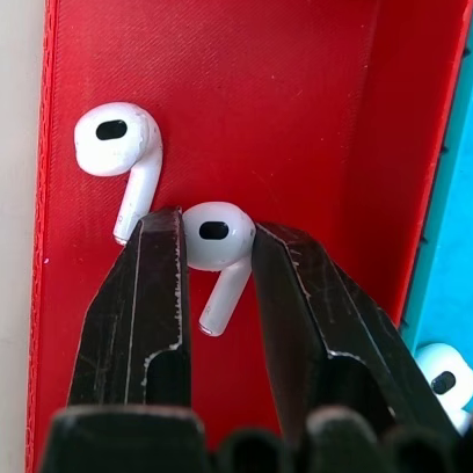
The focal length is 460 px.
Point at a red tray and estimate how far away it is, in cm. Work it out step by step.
Pixel: (290, 51)
Opposite edges: (38, 190), (424, 207)
Size in the image = √((424 - 38)² + (207 - 190)²) = 386 px
Physical size ≈ 8.5 cm
Depth = focal length · physical size / size in the image = 460 · 8.5 / 386 = 10.1 cm
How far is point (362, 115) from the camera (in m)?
0.115
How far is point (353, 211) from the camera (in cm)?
11.6
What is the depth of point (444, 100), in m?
0.091
